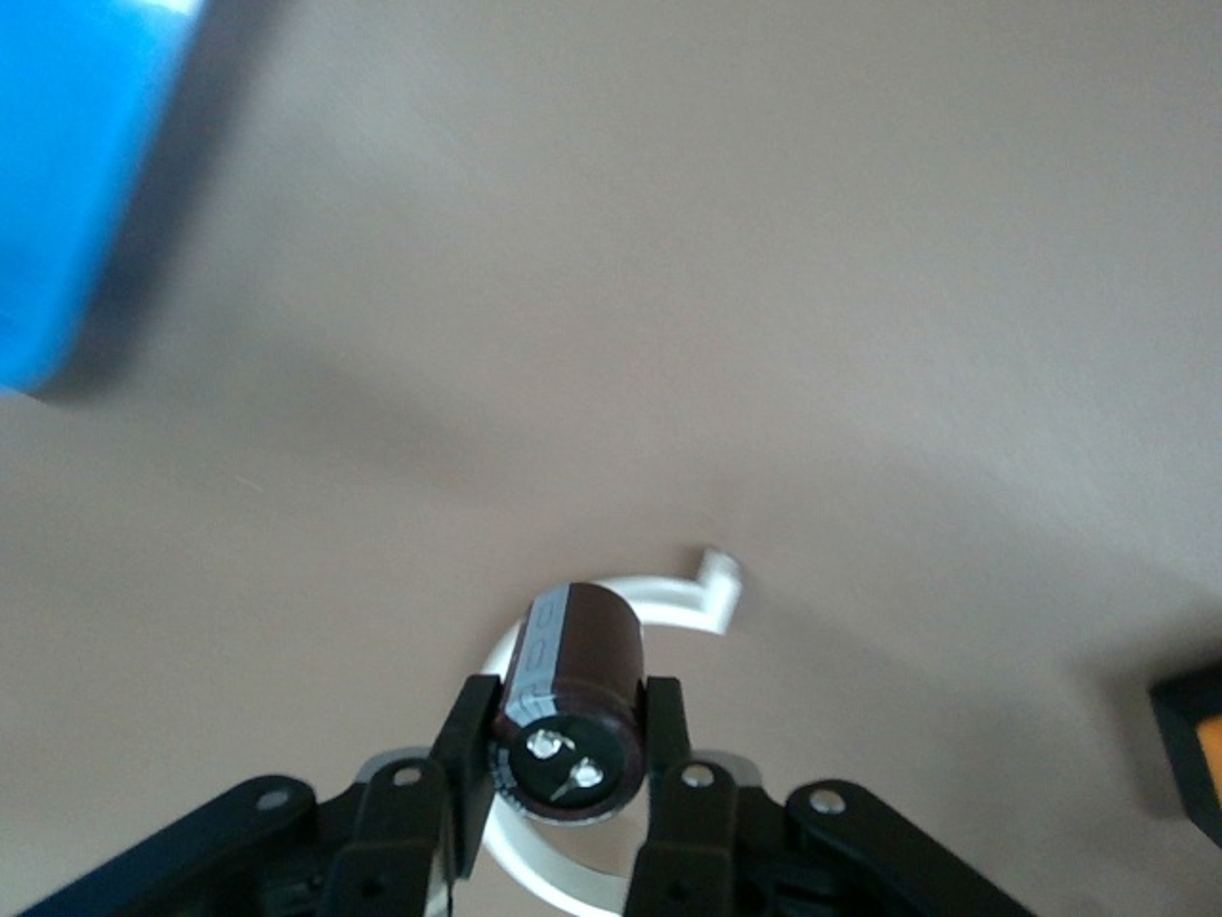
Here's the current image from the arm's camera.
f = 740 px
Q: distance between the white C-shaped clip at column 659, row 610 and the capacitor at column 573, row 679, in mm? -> 166 mm.
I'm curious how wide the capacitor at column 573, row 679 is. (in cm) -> 2.6 cm.
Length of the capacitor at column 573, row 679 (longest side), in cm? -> 5.2 cm.
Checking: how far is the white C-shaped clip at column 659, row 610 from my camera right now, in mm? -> 299 mm.
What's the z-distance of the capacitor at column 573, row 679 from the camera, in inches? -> 5.4 in.
